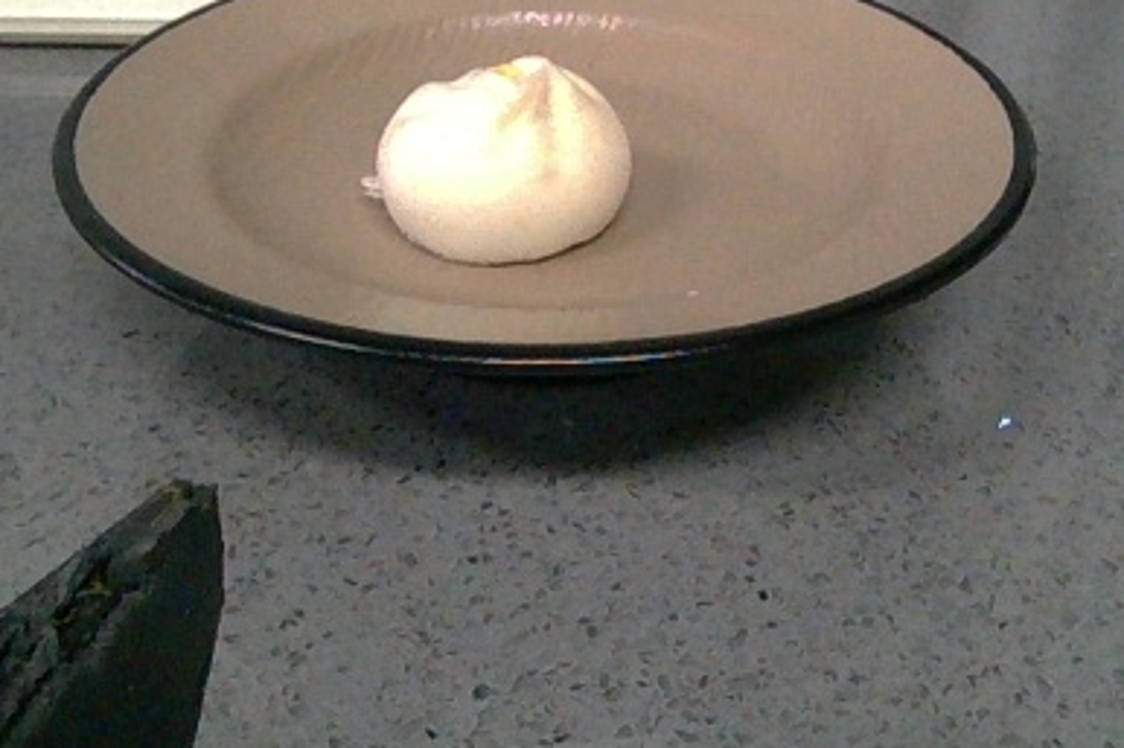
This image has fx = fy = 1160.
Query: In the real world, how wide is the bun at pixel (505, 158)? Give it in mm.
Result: 57 millimeters
